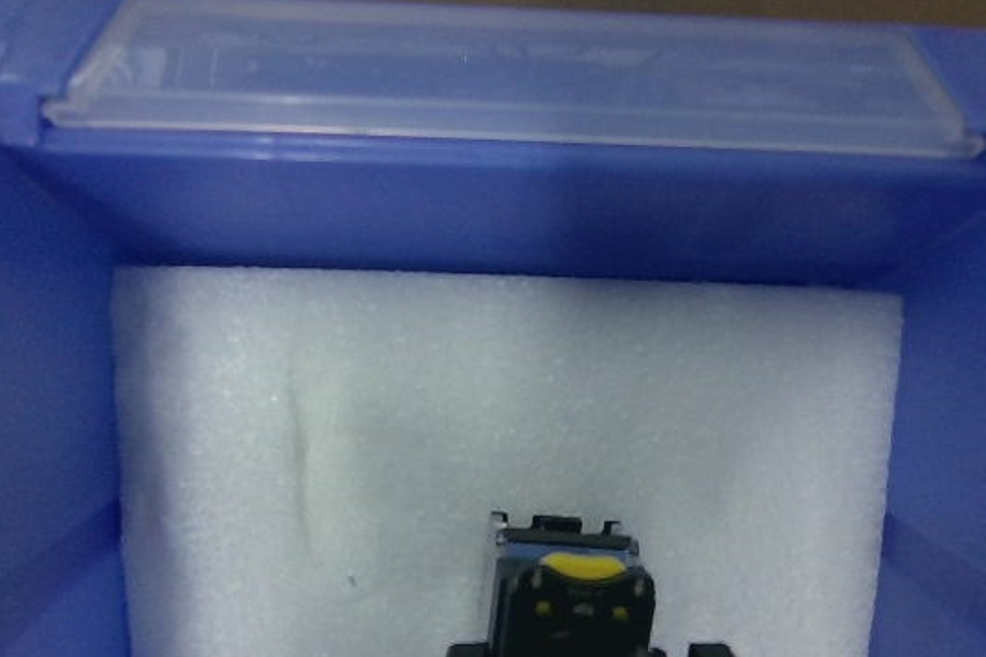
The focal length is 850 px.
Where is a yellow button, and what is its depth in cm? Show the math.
Position in the image: (579, 567)
Edge pixels: (542, 564), (622, 571)
Apparent span = sqrt((622 - 542)^2 + (571 - 564)^2) = 80 px
True span ≈ 1.5 cm
Distance = focal length * true span / apparent span = 850 * 1.5 / 80 = 15.9 cm
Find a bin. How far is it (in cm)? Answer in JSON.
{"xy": [114, 127], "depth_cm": 13.9}
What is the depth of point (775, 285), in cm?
18.9
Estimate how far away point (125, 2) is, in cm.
15.4
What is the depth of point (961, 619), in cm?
16.8
